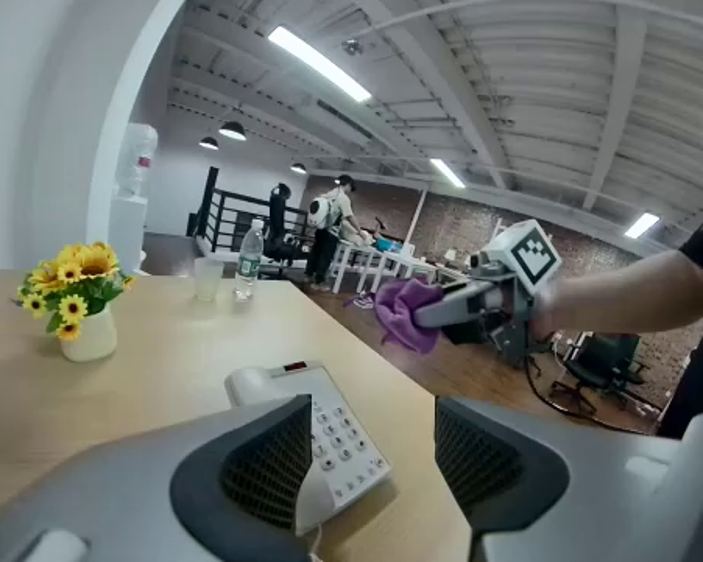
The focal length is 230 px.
Verify: the surface at (532, 161) has smaller depth from the camera than the phone seen at (325, 441).
Answer: No.
Verify: the surface at (376, 133) has smaller depth from the camera than the surface at (169, 372).
Answer: No.
Verify: the surface at (409, 332) has smaller depth from the camera than the surface at (172, 186).
Answer: Yes.
Verify: the surface at (446, 187) has smaller depth from the camera than the surface at (317, 413).
Answer: No.
